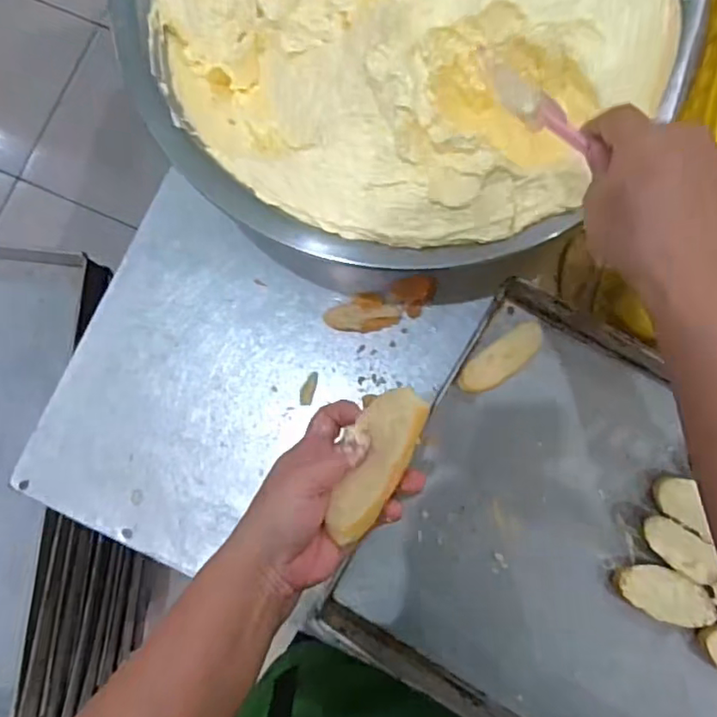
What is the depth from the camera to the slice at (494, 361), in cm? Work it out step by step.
Edges: (461, 389), (541, 329)
Real size parallel to the image plane: about 10.0 cm
Apparent size = sqrt((541 - 461)^2 + (389 - 329)^2) = 100 px
Focal length: about 570 px
Depth = focal length * real size / apparent size = 570 * 10.0 / 100 = 57.0 cm
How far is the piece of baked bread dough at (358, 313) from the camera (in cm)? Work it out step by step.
Edges: (324, 313), (403, 313)
Real size parallel to the image plane: about 8.0 cm
Apparent size = 403 - 324 = 79 px
Depth = focal length * real size / apparent size = 570 * 8.0 / 79 = 57.7 cm
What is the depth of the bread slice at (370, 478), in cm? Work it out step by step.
Edges: (405, 388), (339, 545)
Real size parallel to the image plane: about 11.0 cm
Apparent size = sqrt((405 - 339)^2 + (545 - 388)^2) = 170 px
Depth = focal length * real size / apparent size = 570 * 11.0 / 170 = 36.9 cm
